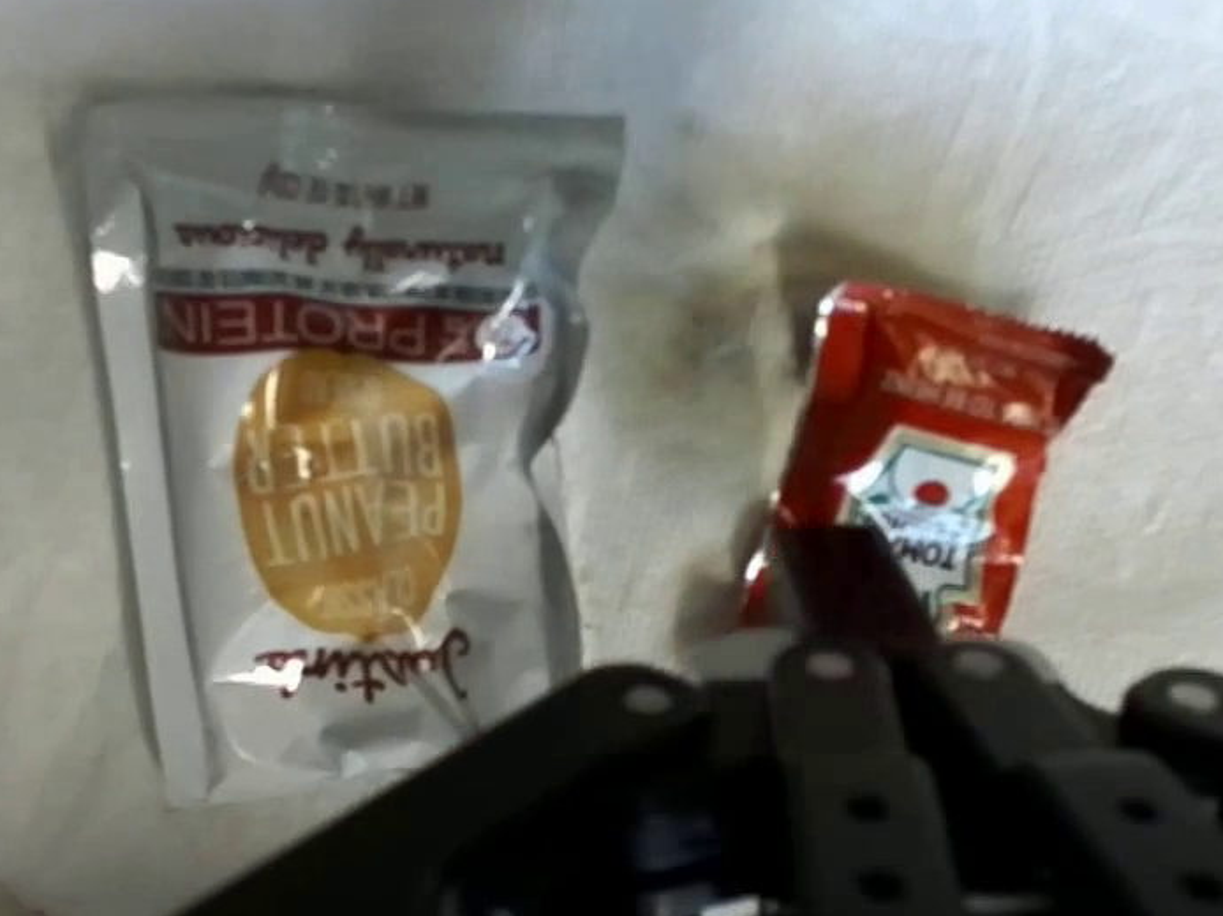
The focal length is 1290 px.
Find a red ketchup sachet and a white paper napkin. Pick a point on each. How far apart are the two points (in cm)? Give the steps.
Red ketchup sachet: at (966, 414), depth ~ 17.3 cm
White paper napkin: at (1213, 381), depth ~ 18.0 cm
Offset across the image ~ 3.7 cm
Depth offset = 18.0 - 17.3 = 0.7 cm
Straight-line distance = sqrt(offset across the image**2 + depth offset**2) = sqrt(3.7**2 + 0.7**2) = 3.8 cm
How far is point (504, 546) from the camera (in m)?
0.187
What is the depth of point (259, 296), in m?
0.167
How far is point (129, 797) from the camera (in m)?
0.203
